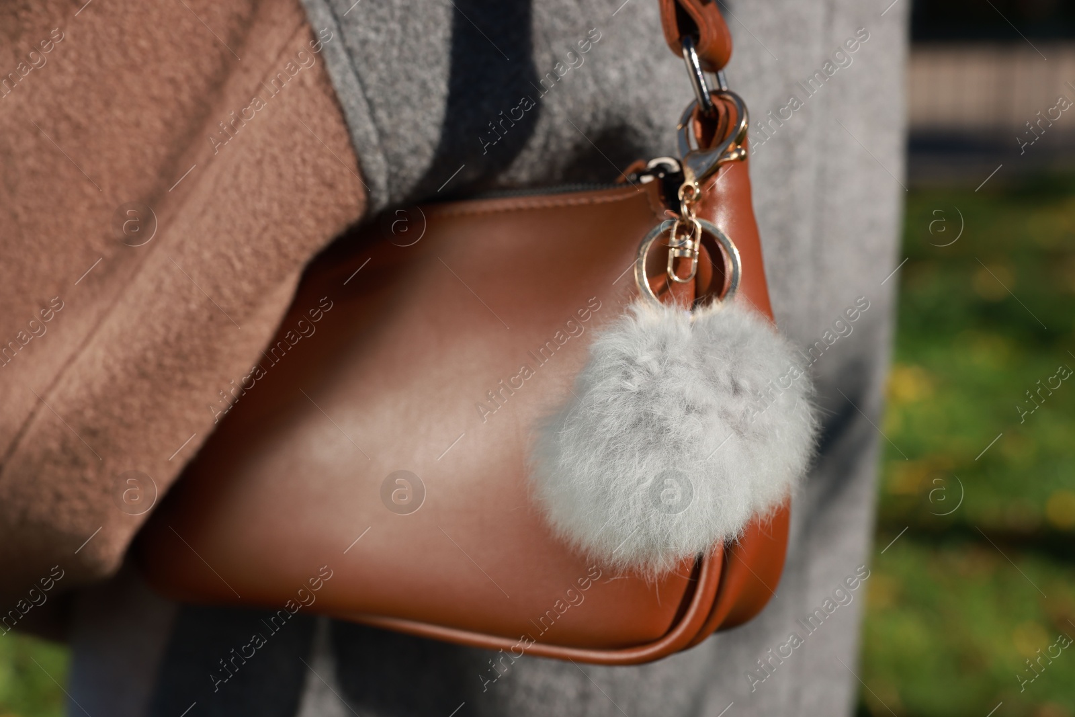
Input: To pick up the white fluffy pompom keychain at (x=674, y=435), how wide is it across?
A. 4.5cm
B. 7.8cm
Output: B. 7.8cm
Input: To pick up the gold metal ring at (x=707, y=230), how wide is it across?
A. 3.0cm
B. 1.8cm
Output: A. 3.0cm
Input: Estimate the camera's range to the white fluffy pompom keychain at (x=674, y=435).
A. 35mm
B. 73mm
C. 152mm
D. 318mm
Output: D. 318mm
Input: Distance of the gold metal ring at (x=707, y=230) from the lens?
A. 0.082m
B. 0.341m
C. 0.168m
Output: B. 0.341m
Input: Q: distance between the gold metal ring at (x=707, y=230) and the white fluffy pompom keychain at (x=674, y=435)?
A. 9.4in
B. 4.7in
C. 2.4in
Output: C. 2.4in
